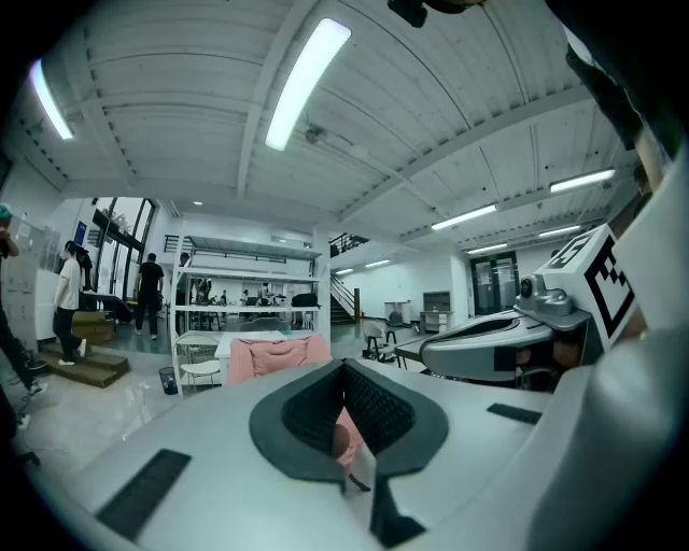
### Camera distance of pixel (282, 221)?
Approximately 3.06 m.

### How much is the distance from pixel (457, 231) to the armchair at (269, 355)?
5.07 m

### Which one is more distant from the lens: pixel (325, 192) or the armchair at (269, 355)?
Pixel (325, 192) is further away.

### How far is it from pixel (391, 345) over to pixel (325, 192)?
2.70 m

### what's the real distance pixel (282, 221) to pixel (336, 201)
1.13 m

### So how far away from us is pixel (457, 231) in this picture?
That's 3.95 m.

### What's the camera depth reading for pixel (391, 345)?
I'd say 2.24 m.

